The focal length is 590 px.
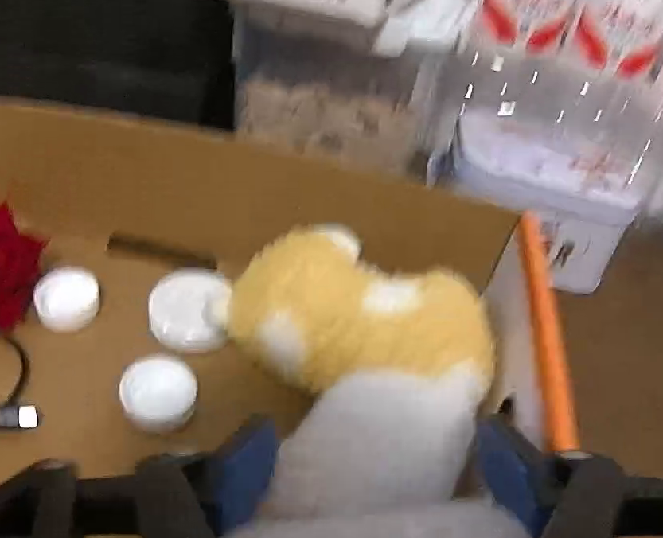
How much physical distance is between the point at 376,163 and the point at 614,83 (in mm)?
163

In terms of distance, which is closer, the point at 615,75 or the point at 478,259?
the point at 478,259

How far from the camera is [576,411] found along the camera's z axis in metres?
0.249

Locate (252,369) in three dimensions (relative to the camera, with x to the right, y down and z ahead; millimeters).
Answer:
(-32, 40, 235)

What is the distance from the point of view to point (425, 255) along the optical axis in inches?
9.94

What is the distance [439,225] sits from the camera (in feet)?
0.802

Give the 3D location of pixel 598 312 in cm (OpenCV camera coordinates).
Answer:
(15.0, 2.4, 30.9)

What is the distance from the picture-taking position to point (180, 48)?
0.300m

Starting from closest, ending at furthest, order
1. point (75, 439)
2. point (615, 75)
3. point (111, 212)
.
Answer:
point (75, 439)
point (111, 212)
point (615, 75)

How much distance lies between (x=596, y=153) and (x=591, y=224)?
0.060 meters

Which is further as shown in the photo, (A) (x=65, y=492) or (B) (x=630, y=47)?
(B) (x=630, y=47)

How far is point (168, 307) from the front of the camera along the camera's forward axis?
24.5 centimetres

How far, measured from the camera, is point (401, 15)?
0.252 metres

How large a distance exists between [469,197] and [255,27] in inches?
5.39

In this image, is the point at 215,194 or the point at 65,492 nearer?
the point at 65,492

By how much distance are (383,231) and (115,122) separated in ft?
0.418

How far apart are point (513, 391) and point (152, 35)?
0.258 m

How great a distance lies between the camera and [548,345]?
0.176m

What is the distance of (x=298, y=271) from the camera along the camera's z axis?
21.7cm

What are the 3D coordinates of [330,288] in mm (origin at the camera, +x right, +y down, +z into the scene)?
(0, 7, 212)

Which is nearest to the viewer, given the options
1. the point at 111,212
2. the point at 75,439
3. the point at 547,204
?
the point at 75,439

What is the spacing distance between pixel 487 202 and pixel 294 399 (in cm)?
11.1

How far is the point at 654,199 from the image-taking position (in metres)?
0.377
